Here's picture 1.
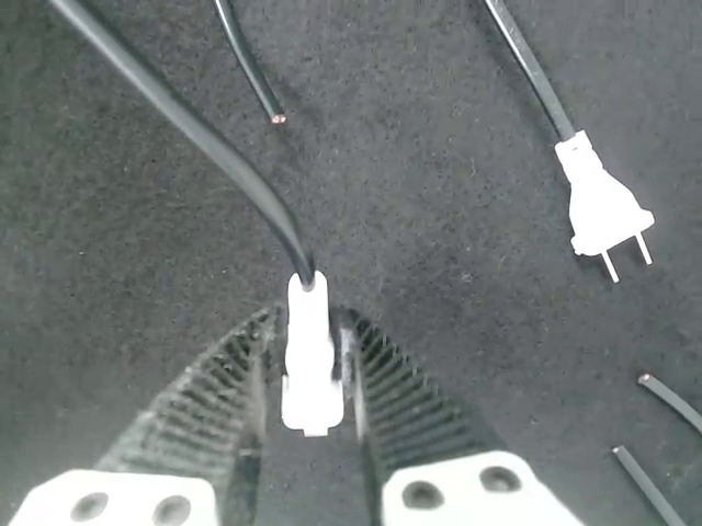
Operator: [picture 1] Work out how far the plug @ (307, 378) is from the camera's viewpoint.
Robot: I'd estimate 5 inches.
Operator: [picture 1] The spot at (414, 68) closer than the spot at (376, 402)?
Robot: No
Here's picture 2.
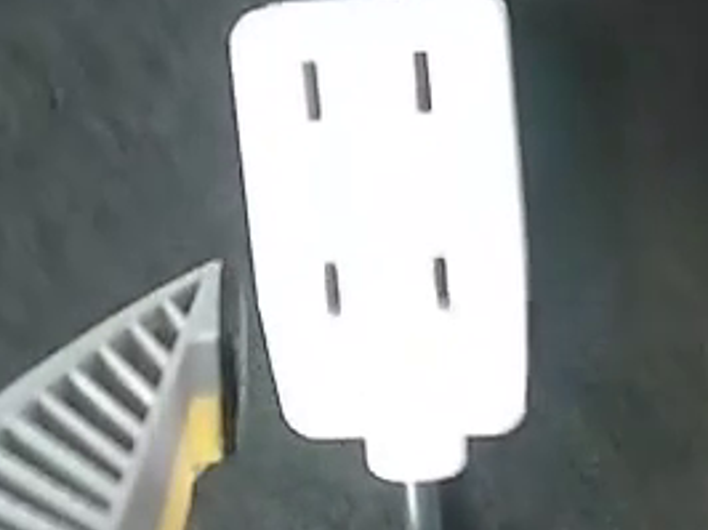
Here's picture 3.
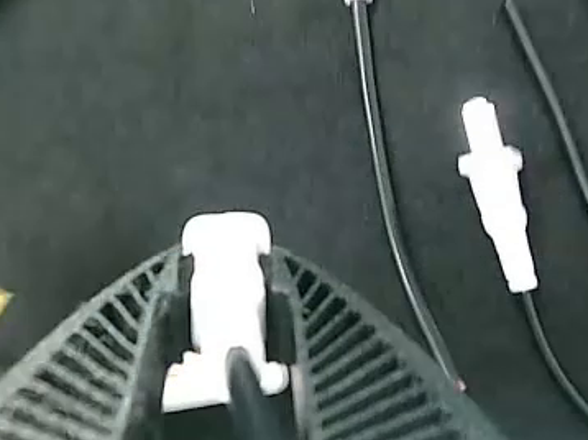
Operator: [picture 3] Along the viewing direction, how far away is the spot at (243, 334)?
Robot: 5 inches, roughly.
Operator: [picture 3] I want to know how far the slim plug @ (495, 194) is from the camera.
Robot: The camera is 8 inches from the slim plug @ (495, 194).
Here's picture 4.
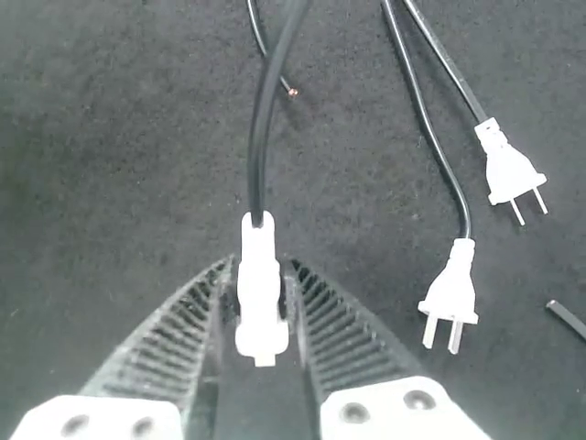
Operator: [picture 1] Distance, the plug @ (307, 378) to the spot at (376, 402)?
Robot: Estimated: 1 inch.
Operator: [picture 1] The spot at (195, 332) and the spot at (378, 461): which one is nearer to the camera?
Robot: The spot at (378, 461) sits closer.
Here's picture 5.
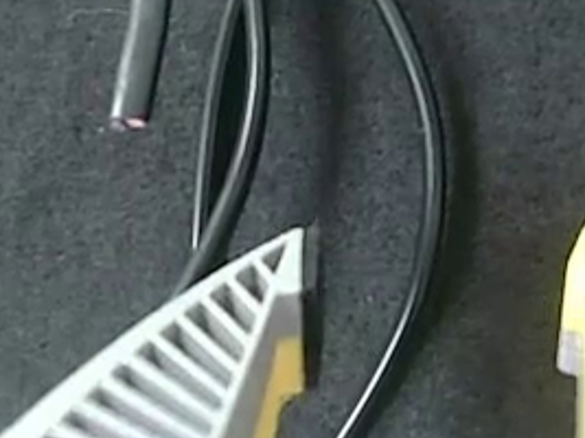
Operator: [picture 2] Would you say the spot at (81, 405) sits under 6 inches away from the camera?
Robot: Yes
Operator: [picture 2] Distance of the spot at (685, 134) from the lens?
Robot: About 6 inches from the camera.
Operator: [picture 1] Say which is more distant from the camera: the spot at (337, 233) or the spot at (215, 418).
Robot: It's the spot at (337, 233).
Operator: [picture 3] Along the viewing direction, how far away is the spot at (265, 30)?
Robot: It's 10 inches away.
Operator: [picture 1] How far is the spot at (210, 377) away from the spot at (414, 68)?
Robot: 5 inches
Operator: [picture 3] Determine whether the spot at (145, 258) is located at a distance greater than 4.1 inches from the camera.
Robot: Yes
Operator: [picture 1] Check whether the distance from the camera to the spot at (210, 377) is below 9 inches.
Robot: Yes
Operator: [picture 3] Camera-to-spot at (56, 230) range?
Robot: Estimated at 9 inches.
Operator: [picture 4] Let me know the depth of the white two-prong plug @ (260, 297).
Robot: 5 inches, roughly.
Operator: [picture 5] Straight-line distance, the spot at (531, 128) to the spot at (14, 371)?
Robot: I'd say 4 inches.
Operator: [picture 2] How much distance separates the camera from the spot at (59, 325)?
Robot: Close to 6 inches.
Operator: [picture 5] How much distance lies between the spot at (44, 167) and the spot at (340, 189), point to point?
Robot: I'd say 2 inches.
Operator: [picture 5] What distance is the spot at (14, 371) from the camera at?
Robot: About 7 inches.
